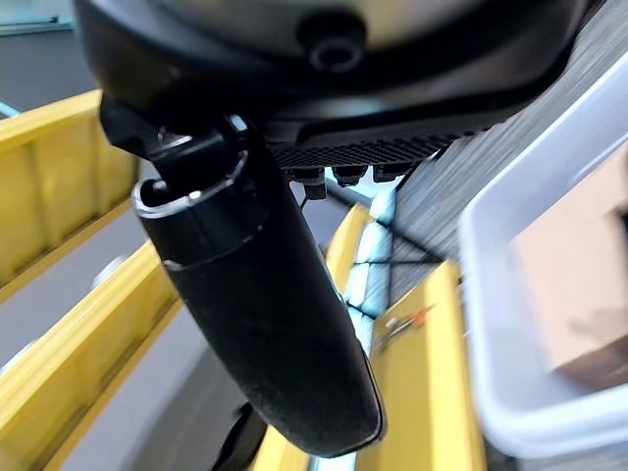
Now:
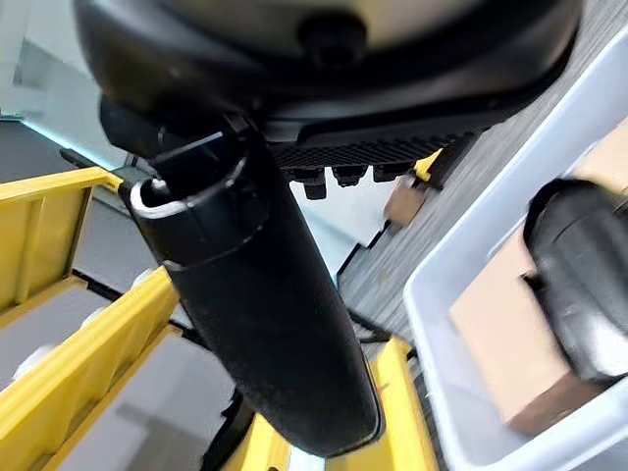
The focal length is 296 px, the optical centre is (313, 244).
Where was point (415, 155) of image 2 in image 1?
on the gripper
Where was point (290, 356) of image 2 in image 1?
on the gripper
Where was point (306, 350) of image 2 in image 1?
on the gripper
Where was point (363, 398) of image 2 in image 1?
on the gripper
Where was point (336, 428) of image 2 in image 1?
on the gripper
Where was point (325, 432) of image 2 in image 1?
on the gripper
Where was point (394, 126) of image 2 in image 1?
on the gripper
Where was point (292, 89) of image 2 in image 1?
on the gripper
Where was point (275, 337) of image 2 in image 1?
on the gripper
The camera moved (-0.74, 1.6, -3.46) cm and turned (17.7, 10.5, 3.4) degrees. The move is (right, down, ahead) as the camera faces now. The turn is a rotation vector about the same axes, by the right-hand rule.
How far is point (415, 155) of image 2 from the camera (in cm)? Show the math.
Same point in image 1: it moves with the camera, so can't triangulate
Estimated depth ≈ 8.1 cm
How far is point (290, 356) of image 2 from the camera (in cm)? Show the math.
Same point in image 1: it moves with the camera, so can't triangulate
Estimated depth ≈ 7.8 cm
